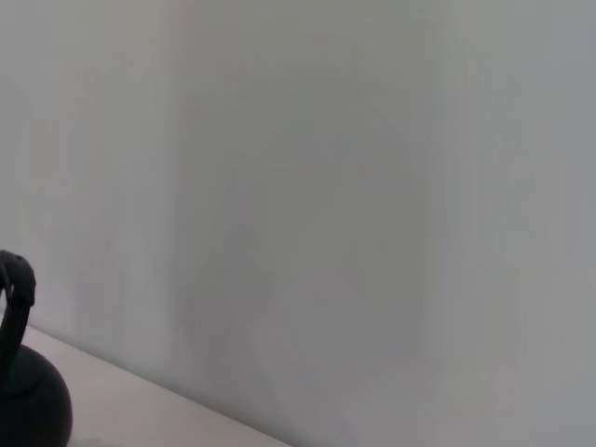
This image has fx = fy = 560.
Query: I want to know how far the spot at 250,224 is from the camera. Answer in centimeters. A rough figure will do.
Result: 47 centimeters
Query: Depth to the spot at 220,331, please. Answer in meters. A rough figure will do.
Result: 0.51 meters
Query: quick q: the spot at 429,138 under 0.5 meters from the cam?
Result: Yes
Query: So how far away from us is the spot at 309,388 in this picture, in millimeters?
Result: 456 millimeters
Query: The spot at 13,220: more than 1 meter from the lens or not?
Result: No
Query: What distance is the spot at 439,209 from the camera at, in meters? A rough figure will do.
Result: 0.37 meters
